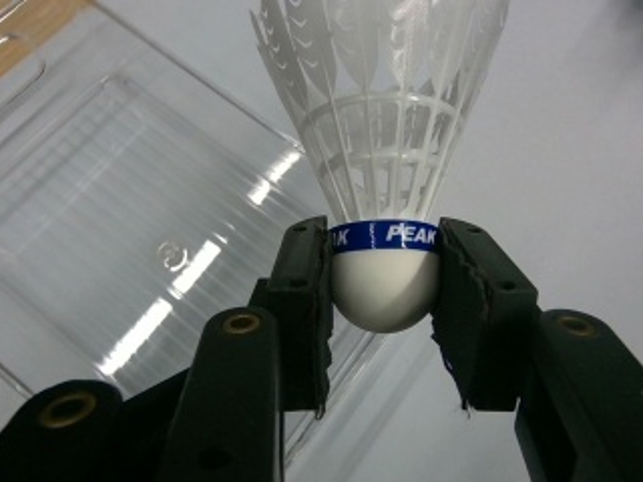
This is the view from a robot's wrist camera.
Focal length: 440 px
**Question:** the depth at the shuttlecock near (384, 272)? (in inches) Digits only.
**Answer:** 3.5

**Question:** What's the depth of point (404, 270) in this frame? (in inches) Digits only.
**Answer:** 3.6

**Question:** From the camera, how far is point (489, 258)? (in inches) Digits only.
**Answer:** 3.3

**Question:** What distance separates point (13, 191) from the camera? (in inches) Digits only.
**Answer:** 11.2

